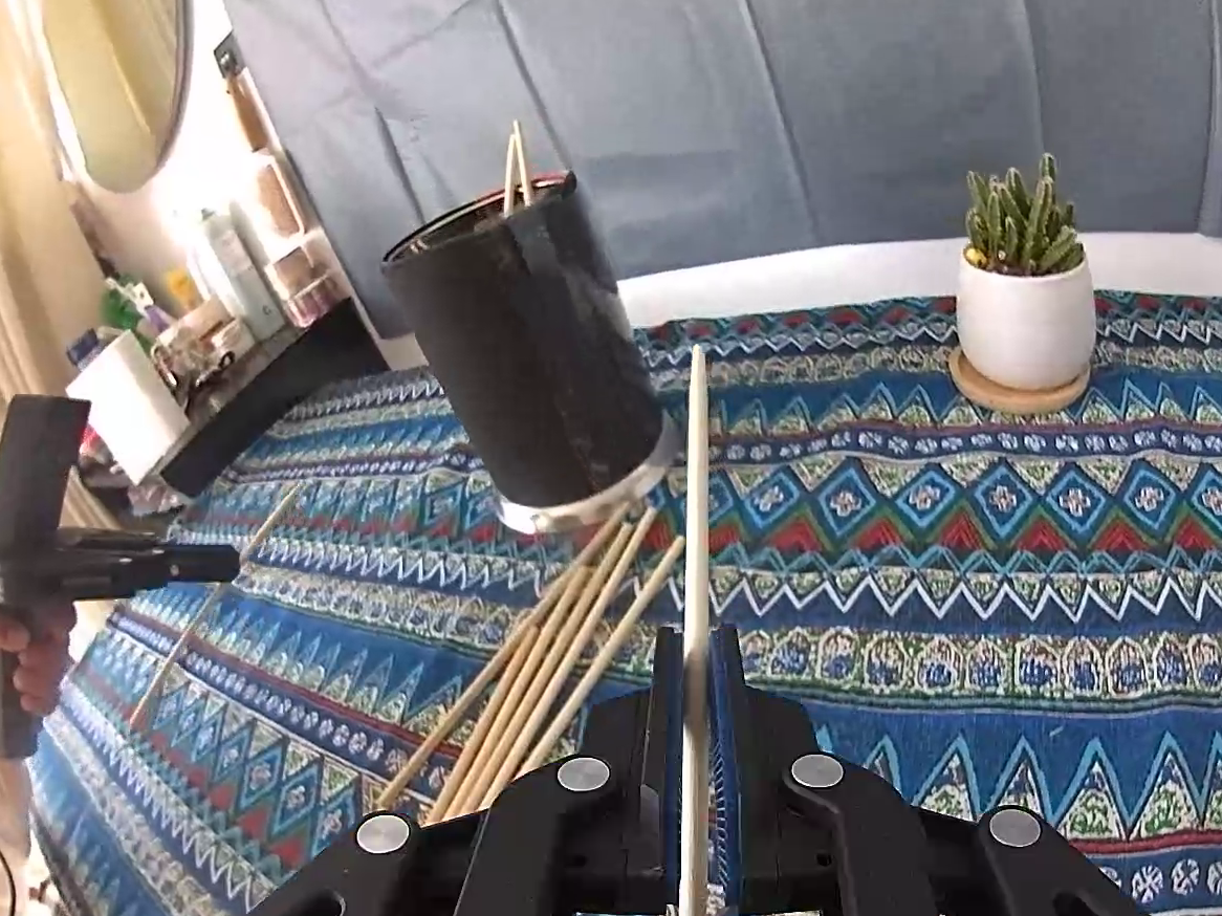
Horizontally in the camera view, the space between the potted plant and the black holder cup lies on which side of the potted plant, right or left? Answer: Left
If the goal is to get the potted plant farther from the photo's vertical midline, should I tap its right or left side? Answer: Left
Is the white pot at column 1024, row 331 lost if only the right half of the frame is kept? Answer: No
